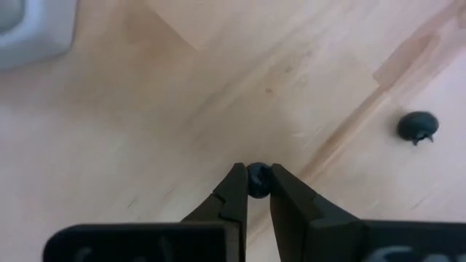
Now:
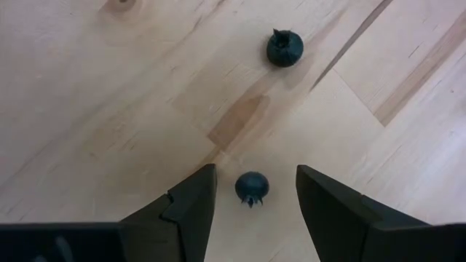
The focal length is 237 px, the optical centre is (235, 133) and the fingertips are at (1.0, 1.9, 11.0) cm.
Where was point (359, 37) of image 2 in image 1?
out of view
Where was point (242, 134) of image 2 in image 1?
[408, 74]
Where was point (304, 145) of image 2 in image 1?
out of view
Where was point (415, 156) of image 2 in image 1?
out of view
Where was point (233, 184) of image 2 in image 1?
[393, 125]
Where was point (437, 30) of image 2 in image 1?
out of view
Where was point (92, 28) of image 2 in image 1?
out of view
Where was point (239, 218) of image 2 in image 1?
[396, 157]
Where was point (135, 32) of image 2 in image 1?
out of view
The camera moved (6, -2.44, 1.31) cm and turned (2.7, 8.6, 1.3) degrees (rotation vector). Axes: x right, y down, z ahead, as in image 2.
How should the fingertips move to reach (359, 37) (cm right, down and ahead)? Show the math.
In image 1: out of view, so can't triangulate
Depth ~ 11.0 cm
Right of the camera = (x - centre x) * depth / focal length = (359 - 235) * 11.0 / 237 = 5.8 cm
Down from the camera = (y - centre y) * depth / focal length = (37 - 133) * 11.0 / 237 = -4.5 cm
Offset = (right, down, depth) - fingertips = (5.8, -4.5, 11.0) - (1.0, 1.9, 11.0) = (4.8, -6.4, 0.0) cm
Is that point where the fingertips would close? no
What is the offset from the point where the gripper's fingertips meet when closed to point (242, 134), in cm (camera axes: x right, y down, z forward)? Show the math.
In image 1: (408, 74)
Lens distortion: small
With the camera's turn undone = (408, 74) rotated by (-2.7, -8.6, -1.3) degrees = (356, 87)
Parallax in x = 356 - 242 = 114 px
Pixels from centre = 356 - 235 = 121 px
Depth = (focal length * move right - pixels from centre * move ahead) / parallax = (237 * 6 - 121 * 1.31) / 114 = (1422 - 158.51) / 114 = 1263.49 / 114 = 11.1 cm
Right of the camera = (x - centre x) * depth / focal length = (242 - 235) * 11.1 / 237 = 0.3 cm
Down from the camera = (y - centre y) * depth / focal length = (134 - 133) * 11.1 / 237 = 0.0 cm
Offset = (right, down, depth) - fingertips = (0.3, 0.0, 11.1) - (1.0, 1.9, 11.0) = (-0.7, -1.9, 0.1) cm
Is that point where the fingertips would close? maybe
